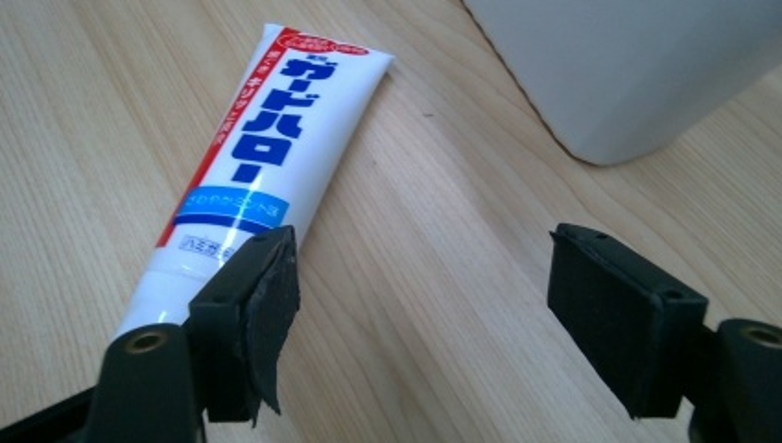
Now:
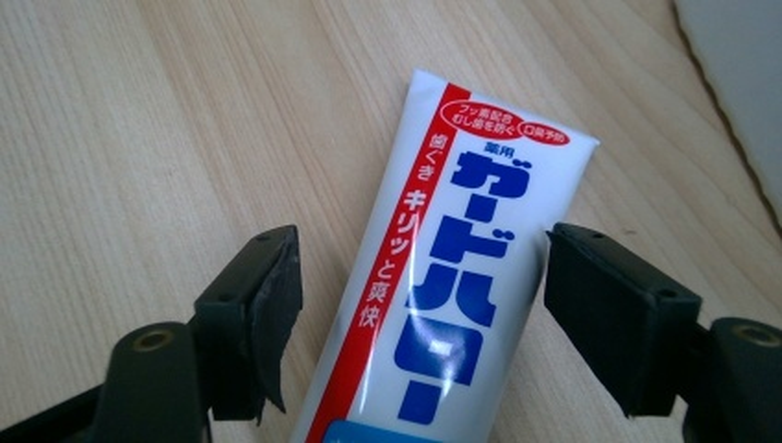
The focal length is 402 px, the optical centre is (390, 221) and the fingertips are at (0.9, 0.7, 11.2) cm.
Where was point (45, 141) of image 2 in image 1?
out of view
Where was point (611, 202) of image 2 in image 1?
[414, 98]
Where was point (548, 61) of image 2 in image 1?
[367, 19]
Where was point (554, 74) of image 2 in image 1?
[371, 26]
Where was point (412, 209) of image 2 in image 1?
[251, 86]
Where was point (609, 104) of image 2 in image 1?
[411, 41]
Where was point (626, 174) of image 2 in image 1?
[424, 81]
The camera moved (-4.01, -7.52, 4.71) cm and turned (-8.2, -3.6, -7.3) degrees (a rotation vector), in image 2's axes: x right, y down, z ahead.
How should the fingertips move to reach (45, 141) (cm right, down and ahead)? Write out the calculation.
Match in image 1: out of view, so can't triangulate
Depth by eye ≈ 12.1 cm
Right of the camera = (x - centre x) × depth / focal length = (45 - 390) × 12.1 / 402 = -10.4 cm
Down from the camera = (y - centre y) × depth / focal length = (141 - 221) × 12.1 / 402 = -2.4 cm
Offset = (right, down, depth) - fingertips = (-10.4, -2.4, 12.1) - (0.9, 0.7, 11.2) = (-11.3, -3.1, 0.9) cm
If I closed now, would that point be between the fingertips? no
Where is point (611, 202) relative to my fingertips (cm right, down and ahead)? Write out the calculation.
Match in image 1: (414, 98)
Lens distortion: small
Without the rotation = (414, 98) rotated by (8.2, 3.6, 7.3) degrees = (462, 37)
Parallax in y = 37 - 202 = -165 px
Pixels from centre = 37 - 221 = -184 px
Depth = (focal length × move down - pixels from centre × move ahead) / parallax = (402 × (-7.52) - (-184) × 4.71) / (-165) = (-3023.04 - (-866.64)) / (-165) = -2156.4 / (-165) = 13.1 cm
Right of the camera = (x - centre x) × depth / focal length = (611 - 390) × 13.1 / 402 = 7.2 cm
Down from the camera = (y - centre y) × depth / focal length = (202 - 221) × 13.1 / 402 = -0.6 cm
Offset = (right, down, depth) - fingertips = (7.2, -0.6, 13.1) - (0.9, 0.7, 11.2) = (6.3, -1.3, 1.9) cm
If I closed now, would that point be between the fingertips? no
